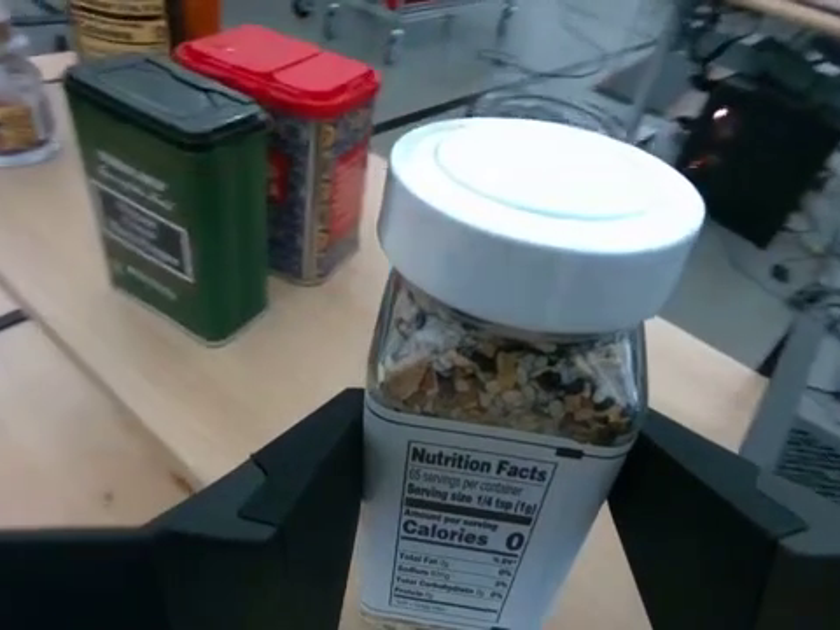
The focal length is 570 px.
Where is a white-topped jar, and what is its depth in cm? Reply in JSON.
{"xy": [541, 221], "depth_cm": 7.0}
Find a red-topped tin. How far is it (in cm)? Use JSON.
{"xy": [308, 81], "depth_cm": 19.6}
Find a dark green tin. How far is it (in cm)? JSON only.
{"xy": [172, 130], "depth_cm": 15.7}
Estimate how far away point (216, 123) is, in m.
0.160
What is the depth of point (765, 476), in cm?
7.2
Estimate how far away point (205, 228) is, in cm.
17.6
